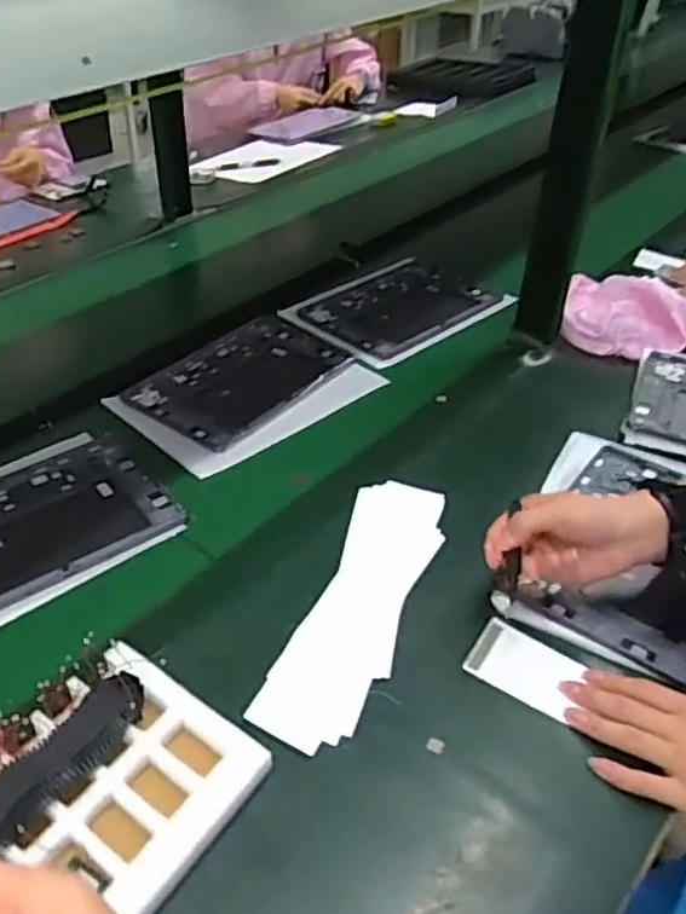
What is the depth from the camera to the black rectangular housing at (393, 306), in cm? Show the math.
Opposite edges: (281, 312), (506, 298)
True size parallel to the image plane ≈ 31.6 cm
Size in pixels = √((506 − 281)² + (312 − 298)²) = 225 px
Focal length ≈ 780 px
Depth = focal length × true size ÷ size in pixels = 780 × 31.6 ÷ 225 = 109.5 cm
